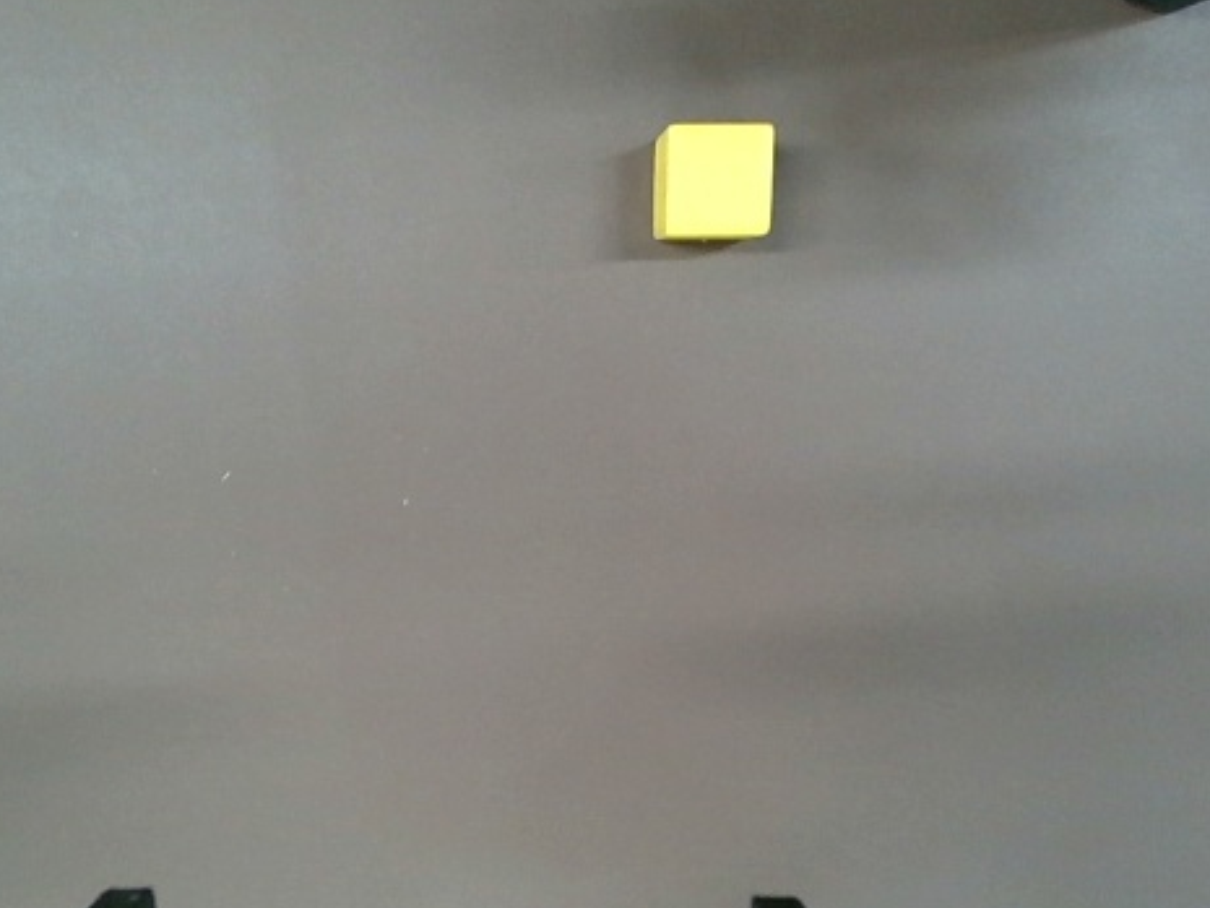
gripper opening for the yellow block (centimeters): 5.5
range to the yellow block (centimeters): 46.7
